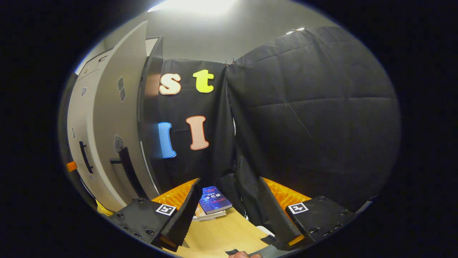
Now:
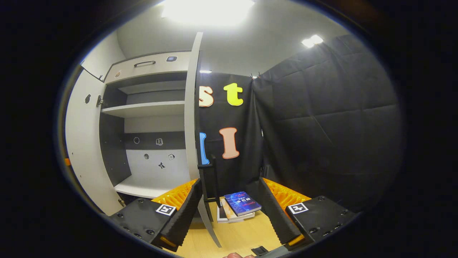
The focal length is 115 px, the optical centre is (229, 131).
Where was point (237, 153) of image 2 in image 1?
[206, 144]
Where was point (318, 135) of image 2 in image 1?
[295, 124]
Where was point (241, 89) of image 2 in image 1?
[212, 76]
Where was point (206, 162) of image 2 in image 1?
[173, 154]
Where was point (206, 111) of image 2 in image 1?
[172, 99]
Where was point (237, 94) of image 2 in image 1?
[207, 80]
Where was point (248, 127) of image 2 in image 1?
[219, 115]
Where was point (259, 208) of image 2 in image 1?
[230, 206]
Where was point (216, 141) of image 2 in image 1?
[183, 130]
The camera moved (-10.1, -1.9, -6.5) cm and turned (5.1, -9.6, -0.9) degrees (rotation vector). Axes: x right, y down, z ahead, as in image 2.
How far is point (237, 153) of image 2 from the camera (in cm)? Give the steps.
Same point in image 1: (206, 144)
Lens distortion: small
With the camera's turn undone = (206, 144) rotated by (-5.1, 9.6, 0.9) degrees = (225, 154)
Disparity in x = 225 - 237 = -12 px
Pixels from centre = 225 - 229 = -4 px
Depth = (focal length · move right - pixels from centre · move ahead) / disparity = (115 · (-10.1) - (-4) · (-6.5)) / (-12) = (-1161.5 - 26) / (-12) = -1187.5 / (-12) = 99.0 cm
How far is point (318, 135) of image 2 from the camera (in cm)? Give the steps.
Same point in image 1: (295, 124)
Lens distortion: too large to triangulate
Depth by eye ≈ 51.6 cm
